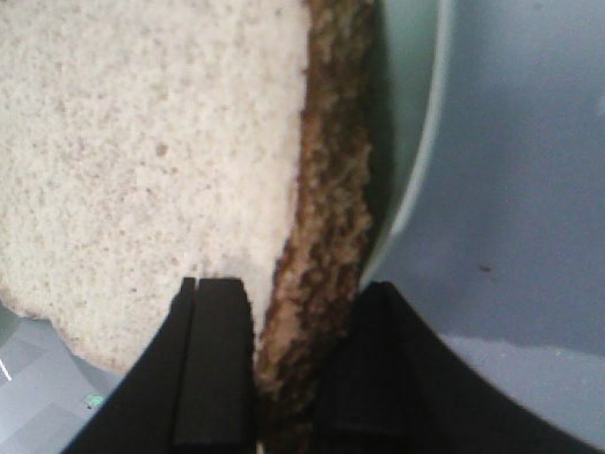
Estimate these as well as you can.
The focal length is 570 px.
- For this image, is the surface at x=518, y=56 less than 8 inches away from the camera?
= Yes.
- Could you tell me how far apart the surface at x=545, y=187 and the surface at x=2, y=67 really are? [inches] Digits only.
= 4.9
- Find the real distance, not the image one, between the surface at x=518, y=56 and the surface at x=592, y=175. [inches] Digits only.
= 0.9
- Estimate how far from the lens the surface at x=2, y=67 is. [inches] Digits only.
= 5.4
